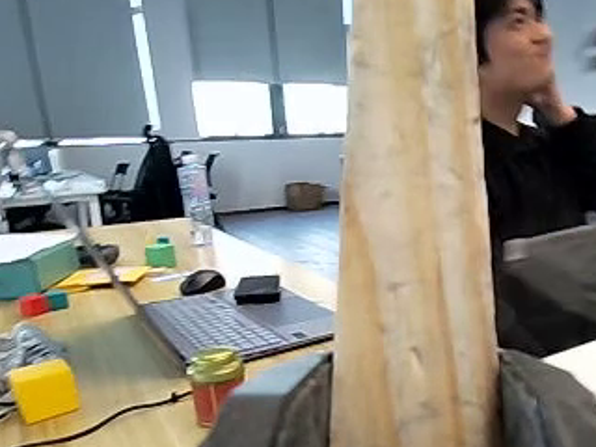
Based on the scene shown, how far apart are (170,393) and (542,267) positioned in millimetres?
574

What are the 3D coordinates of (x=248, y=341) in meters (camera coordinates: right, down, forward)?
(-0.064, 0.154, 0.739)

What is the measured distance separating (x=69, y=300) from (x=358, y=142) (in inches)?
38.71

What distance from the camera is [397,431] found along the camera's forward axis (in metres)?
0.083

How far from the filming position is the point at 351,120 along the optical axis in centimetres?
10.5

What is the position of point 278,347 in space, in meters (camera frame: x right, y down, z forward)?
(-0.026, 0.159, 0.722)

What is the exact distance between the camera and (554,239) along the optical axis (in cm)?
11.2

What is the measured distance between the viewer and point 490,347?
0.280 ft

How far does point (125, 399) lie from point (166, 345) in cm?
14.4

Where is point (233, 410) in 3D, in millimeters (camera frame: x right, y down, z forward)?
(-9, 25, 76)

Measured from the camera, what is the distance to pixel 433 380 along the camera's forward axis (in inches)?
3.32

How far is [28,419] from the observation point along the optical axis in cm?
58.6

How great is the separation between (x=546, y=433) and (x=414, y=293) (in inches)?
1.30

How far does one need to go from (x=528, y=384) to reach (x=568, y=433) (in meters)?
0.013

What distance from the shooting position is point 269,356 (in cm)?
70.4

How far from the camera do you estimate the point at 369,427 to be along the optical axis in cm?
8.4

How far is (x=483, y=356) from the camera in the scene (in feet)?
0.277
